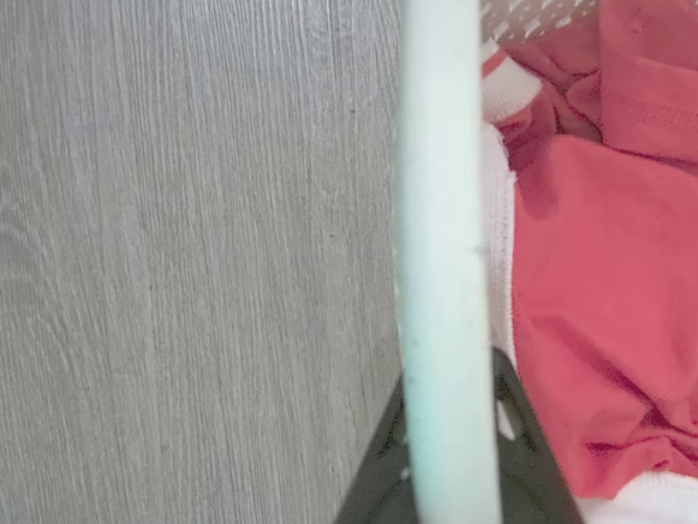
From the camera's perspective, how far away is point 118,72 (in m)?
0.430

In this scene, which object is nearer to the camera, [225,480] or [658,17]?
[658,17]

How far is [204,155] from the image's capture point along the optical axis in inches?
17.02

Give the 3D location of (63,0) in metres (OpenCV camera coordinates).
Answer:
(-0.183, -0.170, 0.428)

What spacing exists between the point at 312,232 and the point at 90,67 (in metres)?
0.177

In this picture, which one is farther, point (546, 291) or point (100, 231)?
point (100, 231)

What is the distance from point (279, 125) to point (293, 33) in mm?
67

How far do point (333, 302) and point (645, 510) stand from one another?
29.0 cm

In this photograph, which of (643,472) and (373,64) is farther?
(373,64)

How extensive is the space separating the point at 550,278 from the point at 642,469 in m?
0.074

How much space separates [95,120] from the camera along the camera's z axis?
428 mm

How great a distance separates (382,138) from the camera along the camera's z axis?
17.43 inches

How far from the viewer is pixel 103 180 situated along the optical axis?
16.84 inches

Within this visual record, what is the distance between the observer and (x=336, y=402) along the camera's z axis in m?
0.438

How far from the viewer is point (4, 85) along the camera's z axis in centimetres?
42.5

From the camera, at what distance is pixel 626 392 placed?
0.170 metres

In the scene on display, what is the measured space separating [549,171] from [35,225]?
36.1 cm

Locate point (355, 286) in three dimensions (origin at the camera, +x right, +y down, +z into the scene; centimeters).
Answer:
(0.5, 1.8, 44.0)

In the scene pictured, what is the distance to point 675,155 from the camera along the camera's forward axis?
0.175m

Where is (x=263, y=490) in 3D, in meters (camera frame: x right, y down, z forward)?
(-0.061, 0.164, 0.433)

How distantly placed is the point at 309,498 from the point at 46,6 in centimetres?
37.6
